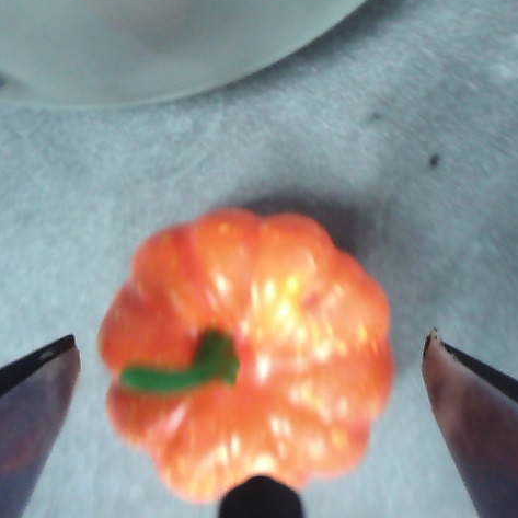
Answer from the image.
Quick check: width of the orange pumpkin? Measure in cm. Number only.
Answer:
7.3
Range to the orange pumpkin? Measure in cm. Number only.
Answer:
12.3
